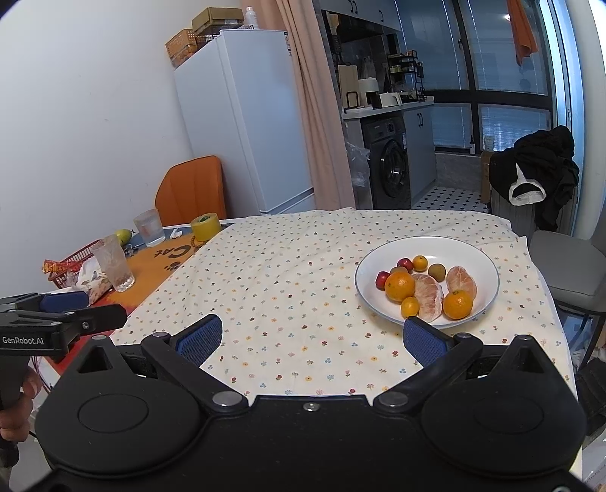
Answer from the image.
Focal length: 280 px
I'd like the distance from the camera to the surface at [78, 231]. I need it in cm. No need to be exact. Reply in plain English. From the viewpoint of this photo, the surface at [78, 231] is 102 cm away.
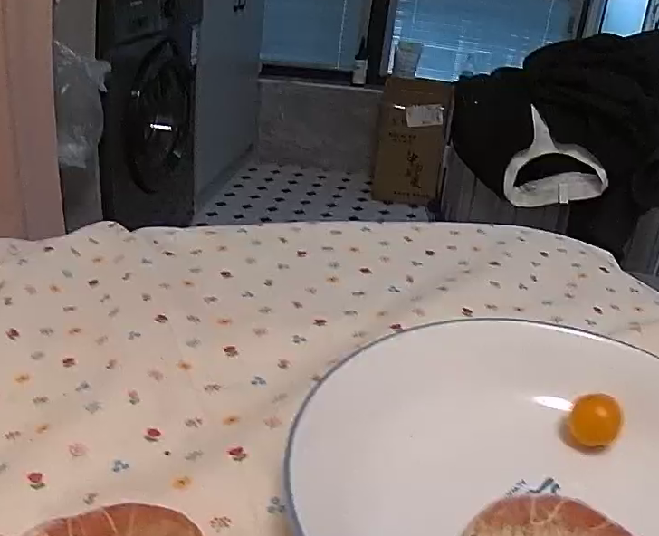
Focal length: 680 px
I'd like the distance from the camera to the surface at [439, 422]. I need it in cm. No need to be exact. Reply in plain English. From the viewpoint of this photo, the surface at [439, 422] is 28 cm away.
